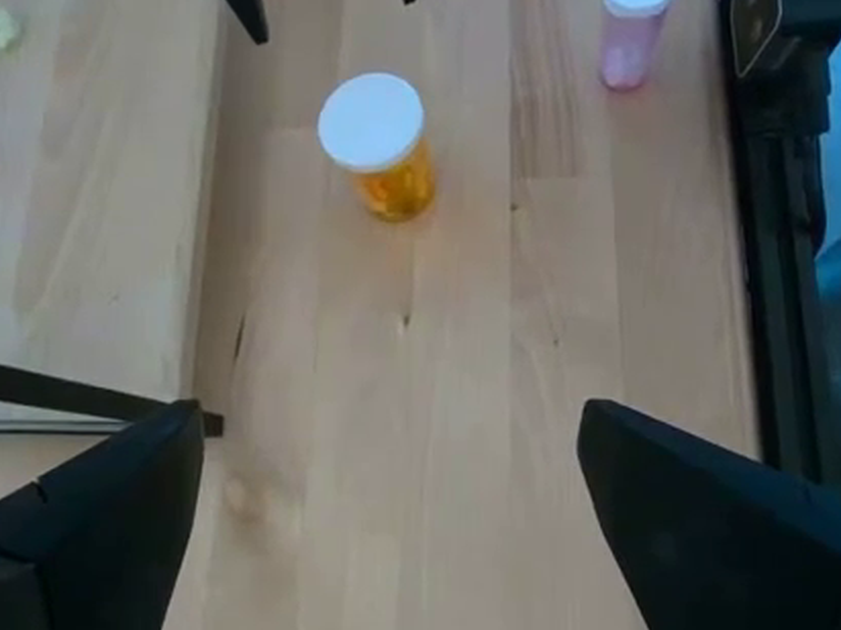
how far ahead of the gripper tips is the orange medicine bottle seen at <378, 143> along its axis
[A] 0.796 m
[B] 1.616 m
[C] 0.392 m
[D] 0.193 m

[D]

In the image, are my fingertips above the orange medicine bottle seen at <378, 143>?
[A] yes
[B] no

[B]

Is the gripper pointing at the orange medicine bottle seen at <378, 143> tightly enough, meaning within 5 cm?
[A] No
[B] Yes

[B]

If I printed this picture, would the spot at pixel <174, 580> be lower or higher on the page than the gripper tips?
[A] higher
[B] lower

[B]

